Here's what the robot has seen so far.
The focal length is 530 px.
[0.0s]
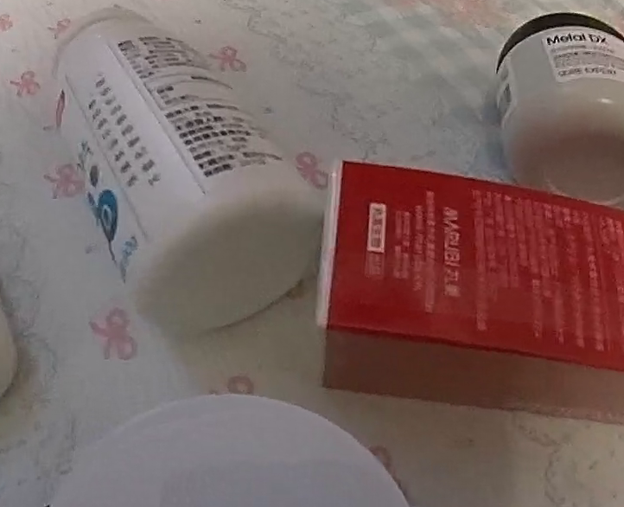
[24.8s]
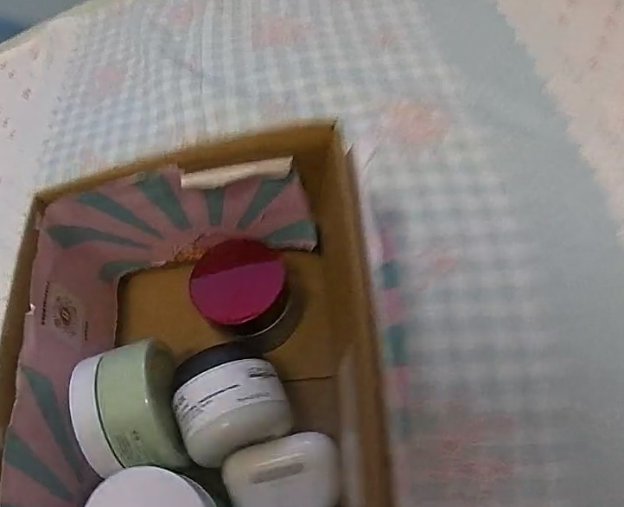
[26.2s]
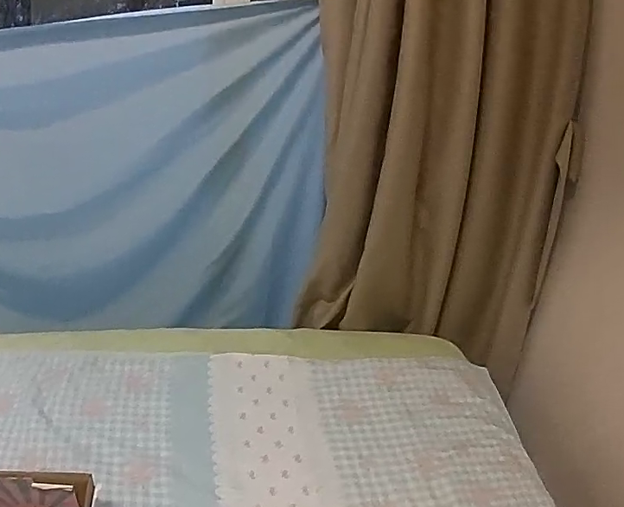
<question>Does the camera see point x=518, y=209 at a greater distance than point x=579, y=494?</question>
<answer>yes</answer>
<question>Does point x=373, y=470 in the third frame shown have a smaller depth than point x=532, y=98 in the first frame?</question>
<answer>no</answer>
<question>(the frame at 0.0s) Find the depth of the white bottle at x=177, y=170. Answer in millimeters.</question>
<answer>105 millimeters</answer>
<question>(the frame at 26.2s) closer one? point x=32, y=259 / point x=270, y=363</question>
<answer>point x=270, y=363</answer>
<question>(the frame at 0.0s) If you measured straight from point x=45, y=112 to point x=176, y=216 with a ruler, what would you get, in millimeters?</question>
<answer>115 millimeters</answer>
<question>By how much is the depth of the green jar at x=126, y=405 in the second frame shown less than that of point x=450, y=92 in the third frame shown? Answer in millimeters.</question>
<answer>687 millimeters</answer>
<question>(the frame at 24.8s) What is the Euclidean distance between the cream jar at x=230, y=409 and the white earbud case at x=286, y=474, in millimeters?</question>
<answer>41 millimeters</answer>
